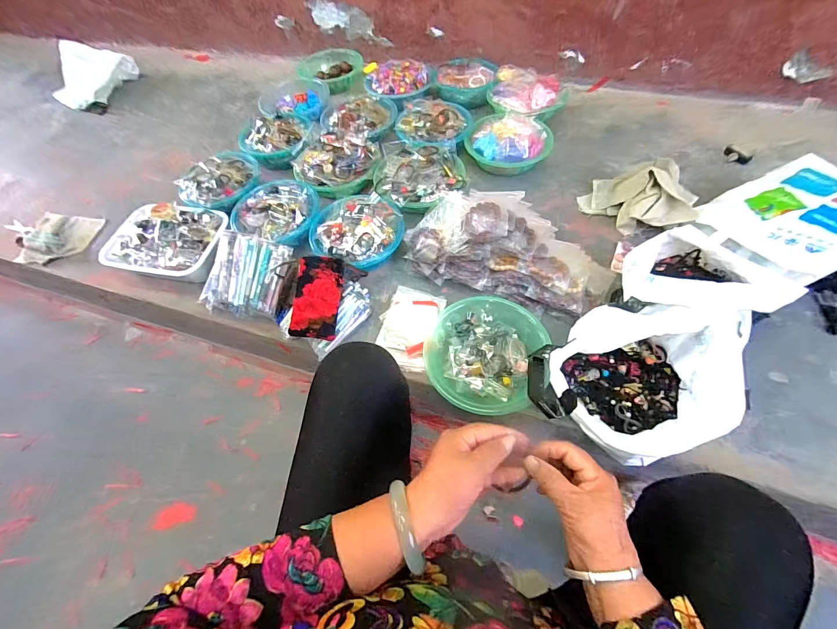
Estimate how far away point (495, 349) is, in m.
0.672
